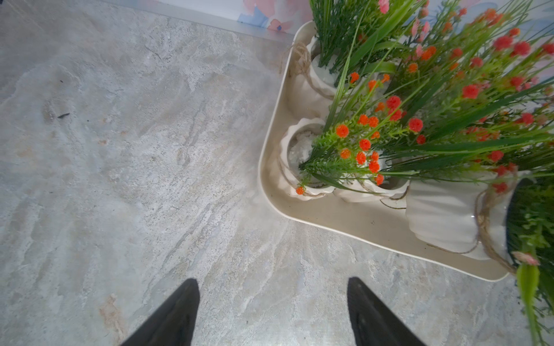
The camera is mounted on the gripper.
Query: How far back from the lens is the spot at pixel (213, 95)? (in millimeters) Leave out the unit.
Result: 291
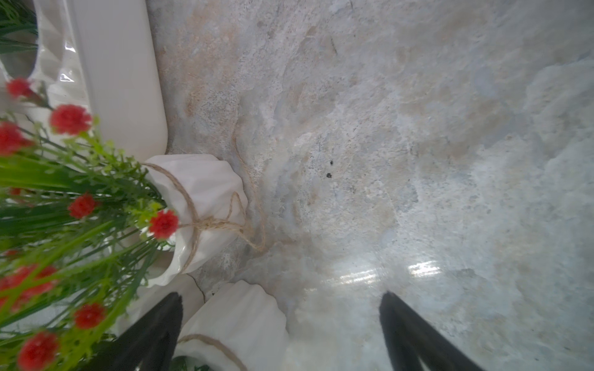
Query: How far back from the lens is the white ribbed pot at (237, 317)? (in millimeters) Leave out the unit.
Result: 187
